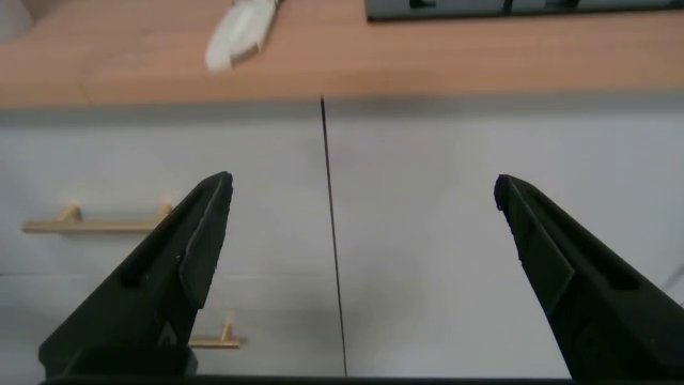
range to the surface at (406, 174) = 309mm
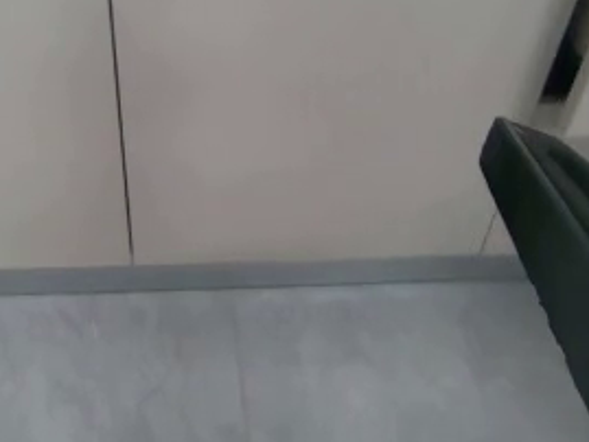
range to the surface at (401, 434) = 871mm
